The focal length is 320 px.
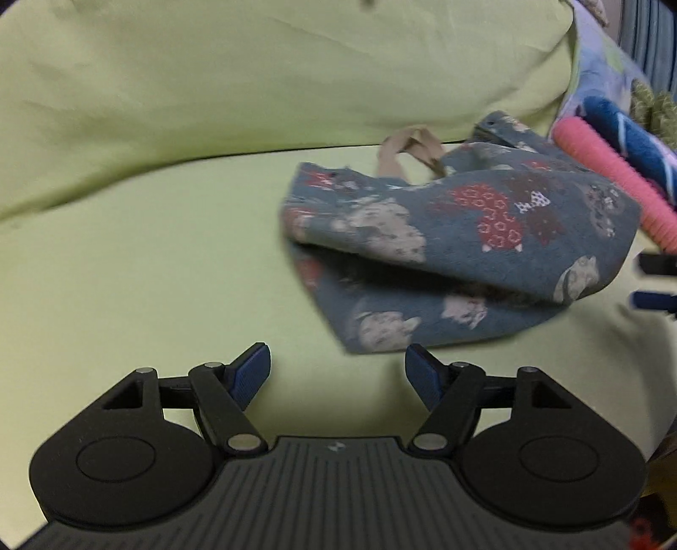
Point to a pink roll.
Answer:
(625,173)

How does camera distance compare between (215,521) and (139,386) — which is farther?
(139,386)

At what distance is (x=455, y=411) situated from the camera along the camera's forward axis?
73 millimetres

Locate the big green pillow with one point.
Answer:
[254, 71]

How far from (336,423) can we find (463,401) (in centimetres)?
8.5

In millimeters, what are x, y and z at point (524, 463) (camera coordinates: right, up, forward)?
(37, -37, 48)

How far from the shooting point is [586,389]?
0.495 feet

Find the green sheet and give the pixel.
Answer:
(148, 262)

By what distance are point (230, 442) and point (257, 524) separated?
2.4 centimetres

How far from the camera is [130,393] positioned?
0.081 m

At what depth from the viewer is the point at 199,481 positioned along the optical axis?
0.153 ft

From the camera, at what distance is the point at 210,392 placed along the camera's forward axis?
0.273ft

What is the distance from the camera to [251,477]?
51mm

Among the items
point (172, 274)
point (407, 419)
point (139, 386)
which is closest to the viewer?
point (139, 386)

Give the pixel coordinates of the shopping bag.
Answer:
[461,240]

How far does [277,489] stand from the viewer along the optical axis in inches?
1.89

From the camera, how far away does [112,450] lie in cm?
4.8

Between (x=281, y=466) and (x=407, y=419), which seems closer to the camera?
(x=281, y=466)

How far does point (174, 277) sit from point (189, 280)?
0.015 m

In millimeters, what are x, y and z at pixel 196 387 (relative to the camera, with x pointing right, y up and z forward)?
(-42, -32, 86)

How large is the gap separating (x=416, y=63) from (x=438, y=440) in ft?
1.416
